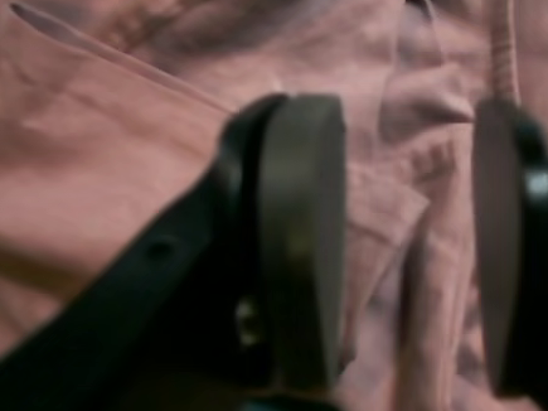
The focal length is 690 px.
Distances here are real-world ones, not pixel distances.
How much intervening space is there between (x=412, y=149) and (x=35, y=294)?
0.467ft

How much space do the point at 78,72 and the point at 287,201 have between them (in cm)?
16.8

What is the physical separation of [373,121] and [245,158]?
0.123 metres

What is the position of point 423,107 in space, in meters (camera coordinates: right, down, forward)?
(0.045, -0.029, 0.201)

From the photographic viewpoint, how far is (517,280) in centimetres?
8.2

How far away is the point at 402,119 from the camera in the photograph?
0.665ft

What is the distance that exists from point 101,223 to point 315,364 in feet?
0.498

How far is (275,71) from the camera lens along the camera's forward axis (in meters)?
0.227

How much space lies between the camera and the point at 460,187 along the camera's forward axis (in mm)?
192

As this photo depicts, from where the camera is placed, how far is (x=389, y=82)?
211 millimetres

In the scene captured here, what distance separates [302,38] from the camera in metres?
0.223

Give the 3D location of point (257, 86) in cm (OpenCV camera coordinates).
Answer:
(-0.4, -3.9, 22.8)

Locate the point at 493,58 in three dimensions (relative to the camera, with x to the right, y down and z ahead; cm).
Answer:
(7.0, -4.7, 21.2)

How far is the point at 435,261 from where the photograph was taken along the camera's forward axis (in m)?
0.186

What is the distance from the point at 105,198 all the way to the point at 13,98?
0.046 m

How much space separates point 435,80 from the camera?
205 millimetres

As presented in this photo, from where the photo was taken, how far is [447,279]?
7.24 inches

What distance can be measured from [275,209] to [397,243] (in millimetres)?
110
